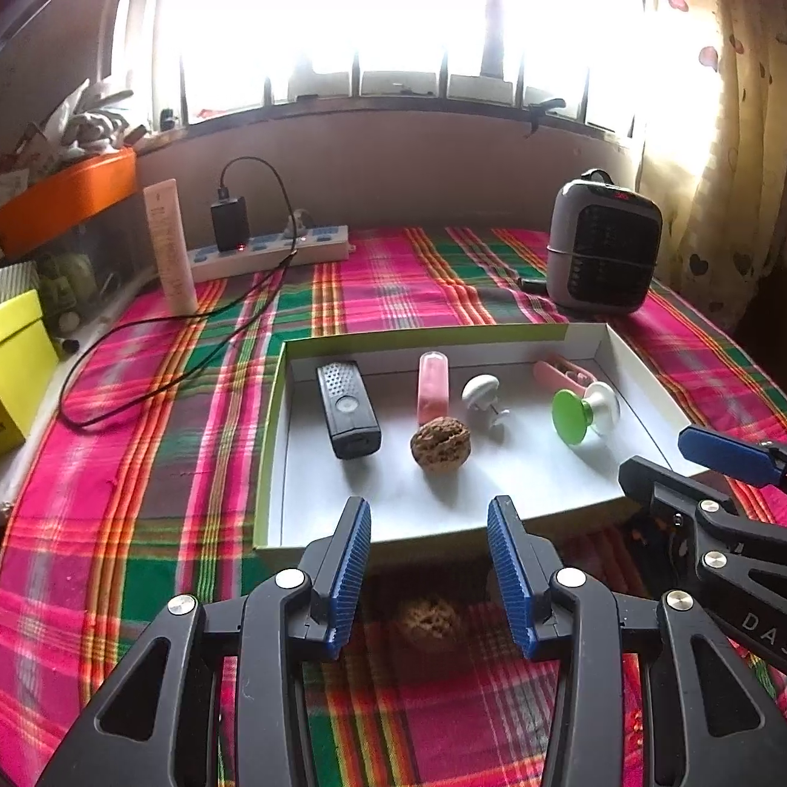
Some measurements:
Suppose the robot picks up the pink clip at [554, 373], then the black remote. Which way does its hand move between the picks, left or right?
left
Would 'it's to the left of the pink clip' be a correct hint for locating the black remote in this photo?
yes
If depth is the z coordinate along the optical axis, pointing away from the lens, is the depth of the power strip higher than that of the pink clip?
yes
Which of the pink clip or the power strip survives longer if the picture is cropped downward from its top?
the pink clip
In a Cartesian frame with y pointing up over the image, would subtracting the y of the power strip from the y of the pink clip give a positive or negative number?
negative
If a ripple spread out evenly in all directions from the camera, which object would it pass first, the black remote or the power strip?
the black remote
